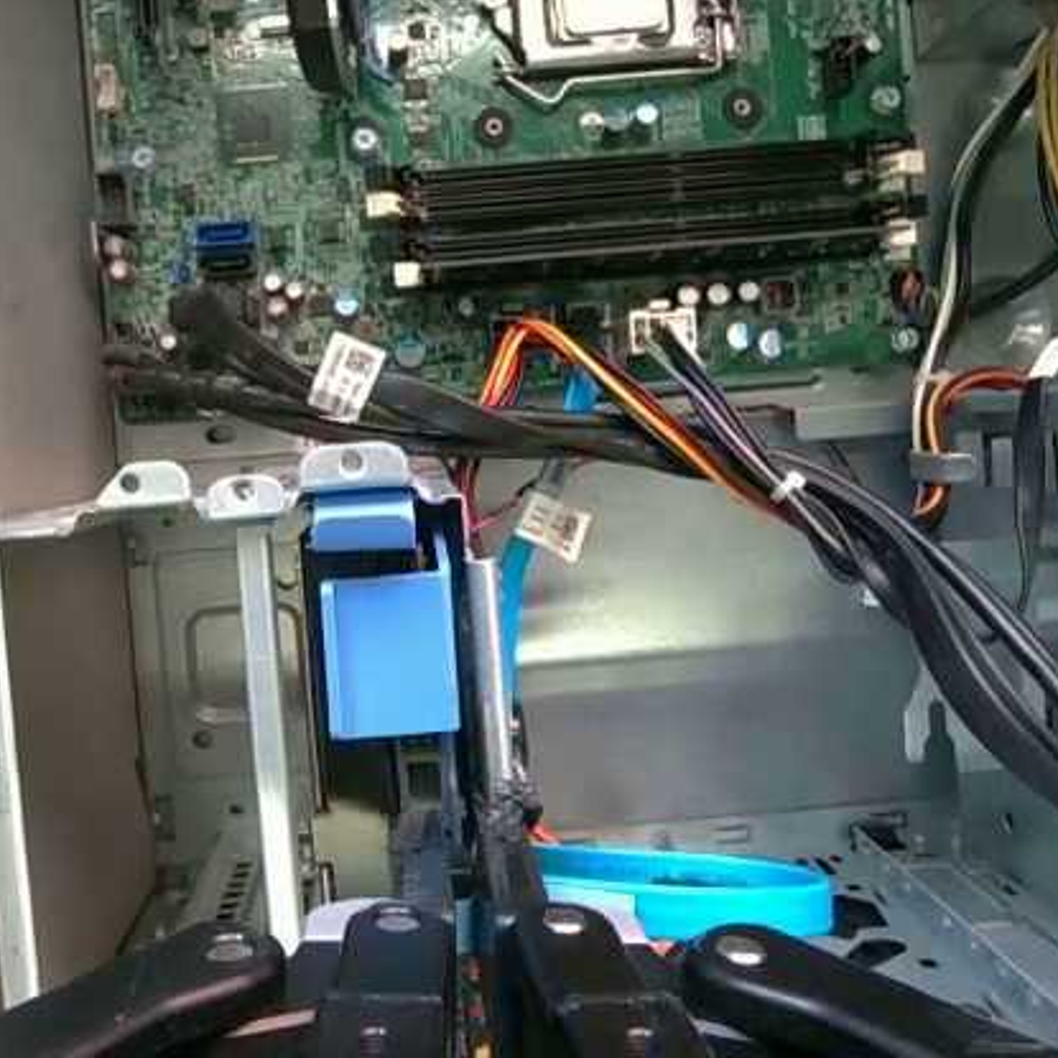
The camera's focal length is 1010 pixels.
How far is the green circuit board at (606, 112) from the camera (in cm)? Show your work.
True span ≈ 24.4 cm
Edge pixels: (93, 112), (903, 112)
Span in the image = 903 − 93 = 810 px
Distance from the camera = focal length × true span / span in the image = 1010 × 24.4 / 810 = 30.4 cm
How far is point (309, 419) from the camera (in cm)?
24.4
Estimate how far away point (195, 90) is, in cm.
30.2
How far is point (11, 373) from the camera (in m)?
0.216
